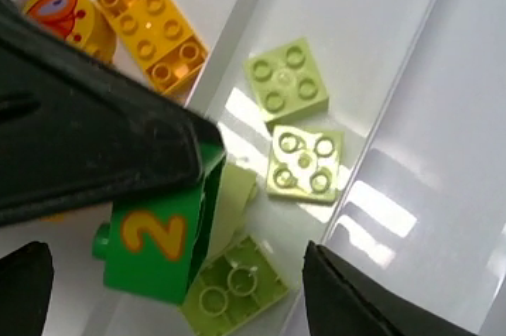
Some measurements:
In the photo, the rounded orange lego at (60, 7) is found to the left of the gripper.
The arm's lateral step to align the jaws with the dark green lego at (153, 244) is 0.4cm left.
